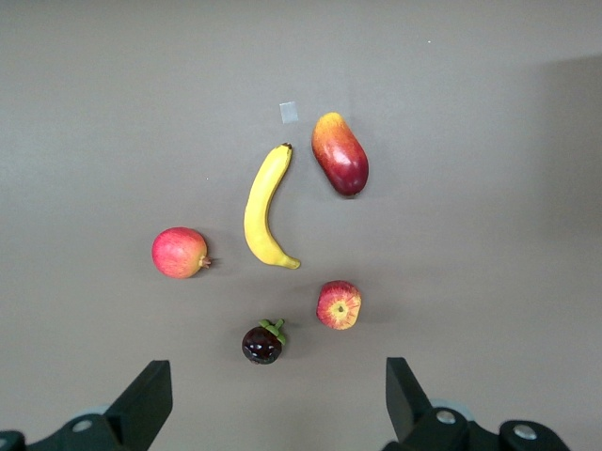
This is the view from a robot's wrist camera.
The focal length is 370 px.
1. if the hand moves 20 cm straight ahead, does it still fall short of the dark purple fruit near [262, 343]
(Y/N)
Y
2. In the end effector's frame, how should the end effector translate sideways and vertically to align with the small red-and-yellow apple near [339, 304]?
6.0 cm right and 7.6 cm down
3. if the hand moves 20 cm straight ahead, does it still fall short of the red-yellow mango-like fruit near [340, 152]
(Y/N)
Y
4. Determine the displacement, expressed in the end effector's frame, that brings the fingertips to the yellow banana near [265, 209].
4.7 cm left, 5.8 cm up and 38.6 cm forward
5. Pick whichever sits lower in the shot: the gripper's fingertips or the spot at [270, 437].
The spot at [270, 437]
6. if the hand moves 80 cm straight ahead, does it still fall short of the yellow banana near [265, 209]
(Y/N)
N
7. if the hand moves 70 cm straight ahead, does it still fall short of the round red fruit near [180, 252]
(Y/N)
N
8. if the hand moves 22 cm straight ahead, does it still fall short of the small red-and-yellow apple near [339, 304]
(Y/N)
Y
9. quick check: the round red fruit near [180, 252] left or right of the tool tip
Left
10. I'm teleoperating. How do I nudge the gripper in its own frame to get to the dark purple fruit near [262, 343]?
5.2 cm left, 14.0 cm down and 36.8 cm forward
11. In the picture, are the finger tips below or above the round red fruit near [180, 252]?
Below
